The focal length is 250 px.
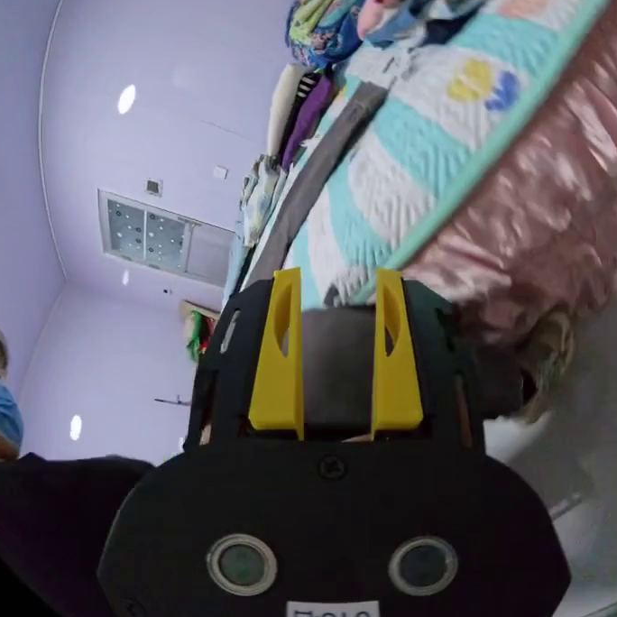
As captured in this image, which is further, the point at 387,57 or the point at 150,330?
the point at 150,330

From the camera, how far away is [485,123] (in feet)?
0.54

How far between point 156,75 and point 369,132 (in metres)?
2.12

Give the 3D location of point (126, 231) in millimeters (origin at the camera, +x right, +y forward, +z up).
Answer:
(-2049, 2384, 777)

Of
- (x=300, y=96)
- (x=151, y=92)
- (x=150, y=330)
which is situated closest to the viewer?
(x=300, y=96)

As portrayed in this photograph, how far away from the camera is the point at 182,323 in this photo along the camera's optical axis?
3343 mm

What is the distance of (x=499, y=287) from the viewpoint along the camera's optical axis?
27.3cm

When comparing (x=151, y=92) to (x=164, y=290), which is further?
(x=164, y=290)

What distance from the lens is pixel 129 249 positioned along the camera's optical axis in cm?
258.7

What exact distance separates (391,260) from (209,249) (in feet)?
8.95

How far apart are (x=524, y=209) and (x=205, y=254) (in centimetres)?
294.8

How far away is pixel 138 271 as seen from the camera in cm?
282.4

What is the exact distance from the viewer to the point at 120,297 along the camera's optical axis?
315.7 centimetres

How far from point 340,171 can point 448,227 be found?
0.30 meters

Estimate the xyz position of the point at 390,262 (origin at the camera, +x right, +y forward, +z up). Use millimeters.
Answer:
(100, 299, 56)

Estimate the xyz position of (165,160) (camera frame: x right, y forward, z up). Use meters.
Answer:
(-1.306, 1.833, 1.249)

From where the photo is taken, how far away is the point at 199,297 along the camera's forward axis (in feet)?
10.55

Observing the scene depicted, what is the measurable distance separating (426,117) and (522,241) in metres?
0.19

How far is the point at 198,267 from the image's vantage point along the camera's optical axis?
2880 millimetres

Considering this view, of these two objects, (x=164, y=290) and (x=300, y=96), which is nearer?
(x=300, y=96)

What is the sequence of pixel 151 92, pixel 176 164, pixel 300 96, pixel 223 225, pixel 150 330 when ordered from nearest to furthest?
pixel 300 96
pixel 151 92
pixel 176 164
pixel 223 225
pixel 150 330

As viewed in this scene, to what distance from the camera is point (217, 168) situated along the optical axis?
6.437ft

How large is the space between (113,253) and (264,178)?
2741 millimetres
